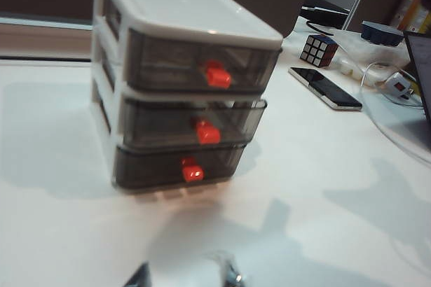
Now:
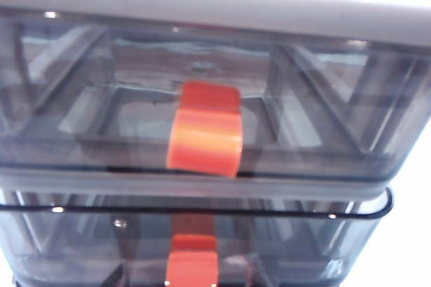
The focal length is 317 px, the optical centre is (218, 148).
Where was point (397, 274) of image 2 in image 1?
[264, 152]
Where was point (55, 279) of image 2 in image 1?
[142, 146]
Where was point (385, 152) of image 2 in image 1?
[260, 84]
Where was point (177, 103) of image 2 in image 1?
[201, 69]
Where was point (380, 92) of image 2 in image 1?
[258, 64]
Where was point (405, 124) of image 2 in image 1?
[265, 74]
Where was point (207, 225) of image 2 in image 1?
[203, 116]
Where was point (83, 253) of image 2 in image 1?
[156, 132]
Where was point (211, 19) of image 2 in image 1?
[215, 43]
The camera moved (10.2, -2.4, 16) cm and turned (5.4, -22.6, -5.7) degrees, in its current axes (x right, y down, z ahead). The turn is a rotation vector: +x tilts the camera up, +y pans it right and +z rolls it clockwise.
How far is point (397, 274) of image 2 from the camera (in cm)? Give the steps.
In image 1: (264, 152)
Lens distortion: small
With the camera's turn undone = (264, 152) rotated by (-5.4, 22.6, 5.7) degrees = (406, 198)
Parallax in y = 198 - 274 = -76 px
Pixels from centre = 198 - 148 = 50 px
Depth = (focal length × move down - pixels from centre × move ahead) / parallax = (317 × (-2.4) - 50 × 16) / (-76) = (-760.8 - 800) / (-76) = -1560.8 / (-76) = 20.5 cm
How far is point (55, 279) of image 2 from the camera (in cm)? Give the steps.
In image 1: (142, 146)
Lens distortion: small
With the camera's turn undone = (142, 146) rotated by (-5.4, 22.6, 5.7) degrees = (268, 175)
Parallax in x = 268 - 55 = 213 px
Pixels from centre = 268 - 218 = 50 px
Depth = (focal length × move right - pixels from centre × move ahead) / parallax = (317 × 10.2 - 50 × 16) / 213 = (3233.4 - 800) / 213 = 2433.4 / 213 = 11.4 cm
